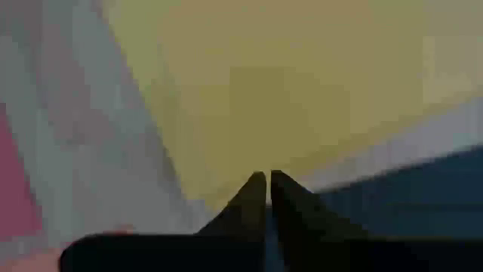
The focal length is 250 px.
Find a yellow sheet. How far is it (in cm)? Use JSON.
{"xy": [282, 81], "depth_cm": 13.3}
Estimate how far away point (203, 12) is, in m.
0.12
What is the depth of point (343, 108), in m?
0.14
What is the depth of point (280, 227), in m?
0.08
